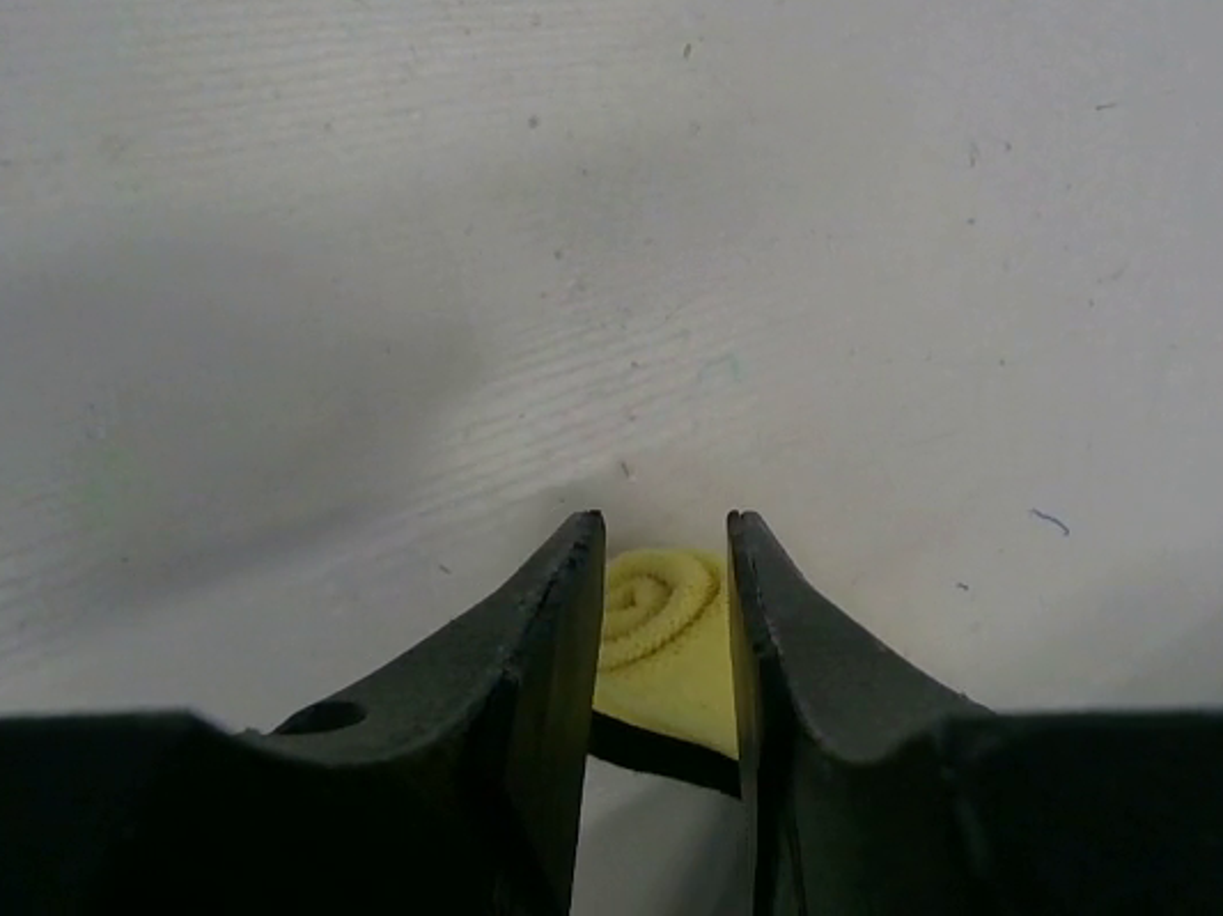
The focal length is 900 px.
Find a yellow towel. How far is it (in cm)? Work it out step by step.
Location: (664, 680)
Opposite edges: (657, 553), (666, 736)
Span in the image = √((666 − 657)² + (736 − 553)²) = 183 px
Real span ≈ 4.8 cm
Depth = focal length × real span / span in the image = 900 × 4.8 / 183 = 23.6 cm
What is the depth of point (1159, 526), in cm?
35.2
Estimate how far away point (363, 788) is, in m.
0.044
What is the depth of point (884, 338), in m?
0.265
